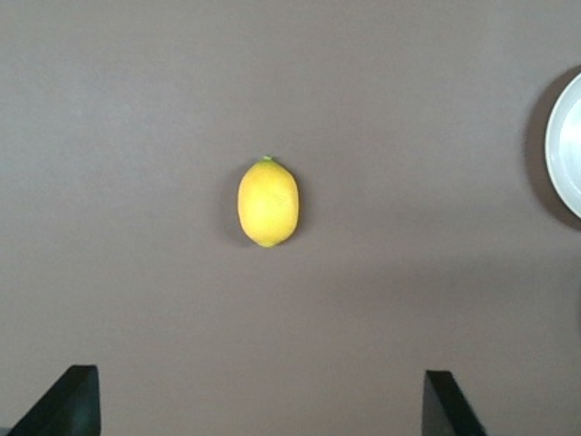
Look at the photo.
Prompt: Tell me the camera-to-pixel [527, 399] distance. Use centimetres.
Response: approximately 63.9cm

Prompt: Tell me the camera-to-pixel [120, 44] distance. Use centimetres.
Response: approximately 57.9cm

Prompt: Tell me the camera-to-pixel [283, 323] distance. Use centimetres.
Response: approximately 61.7cm

